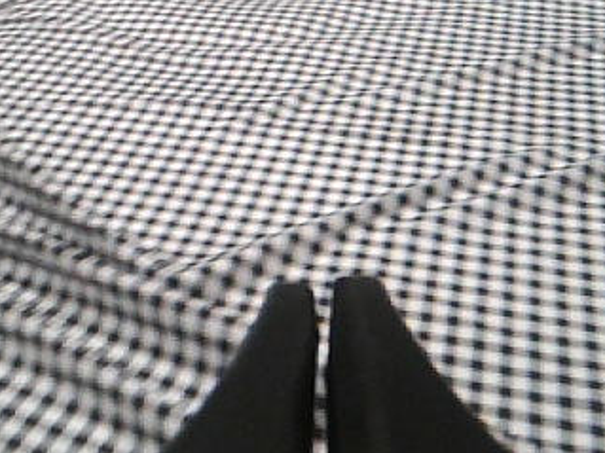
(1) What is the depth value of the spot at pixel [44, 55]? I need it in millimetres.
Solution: 1119 mm
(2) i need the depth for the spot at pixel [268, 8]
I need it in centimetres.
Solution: 121.5 cm
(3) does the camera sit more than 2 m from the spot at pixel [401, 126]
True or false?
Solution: false
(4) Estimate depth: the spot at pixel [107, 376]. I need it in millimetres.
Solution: 690 mm
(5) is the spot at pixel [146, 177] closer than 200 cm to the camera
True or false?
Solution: true
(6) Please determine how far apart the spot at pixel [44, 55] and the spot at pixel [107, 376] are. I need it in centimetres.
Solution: 55.7 cm
